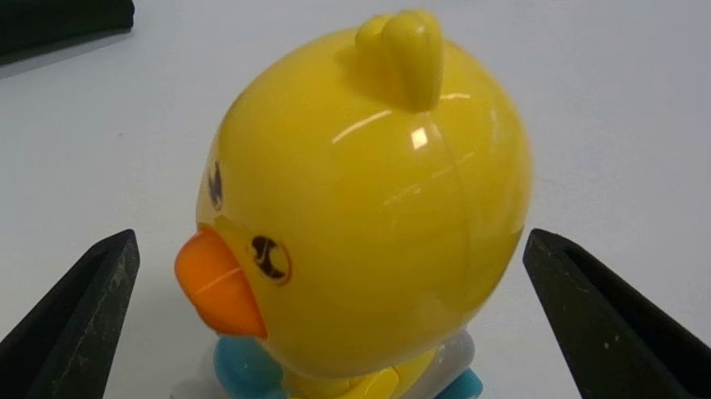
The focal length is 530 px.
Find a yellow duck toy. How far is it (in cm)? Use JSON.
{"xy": [365, 188], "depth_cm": 7.0}
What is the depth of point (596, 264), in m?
0.10
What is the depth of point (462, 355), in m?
0.14
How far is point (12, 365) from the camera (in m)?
0.08
